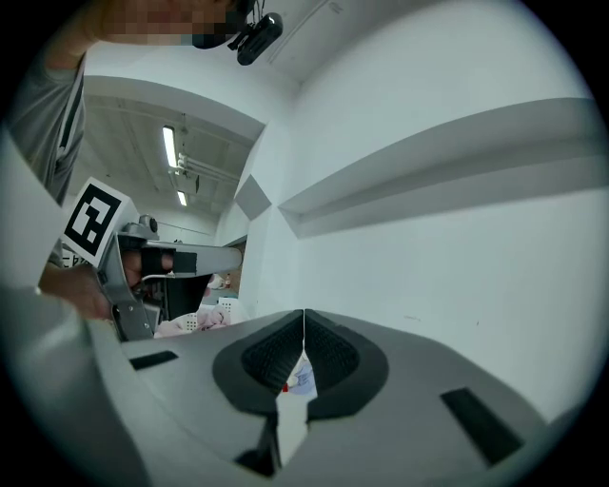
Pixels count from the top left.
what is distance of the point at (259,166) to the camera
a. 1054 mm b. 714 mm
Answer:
b. 714 mm
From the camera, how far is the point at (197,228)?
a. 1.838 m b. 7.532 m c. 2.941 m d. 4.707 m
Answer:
d. 4.707 m
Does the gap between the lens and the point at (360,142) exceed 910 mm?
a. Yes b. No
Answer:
b. No
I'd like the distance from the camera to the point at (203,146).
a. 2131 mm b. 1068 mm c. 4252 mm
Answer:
a. 2131 mm
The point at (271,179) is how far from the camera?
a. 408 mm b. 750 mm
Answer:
b. 750 mm
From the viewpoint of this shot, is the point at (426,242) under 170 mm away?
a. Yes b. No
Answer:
b. No
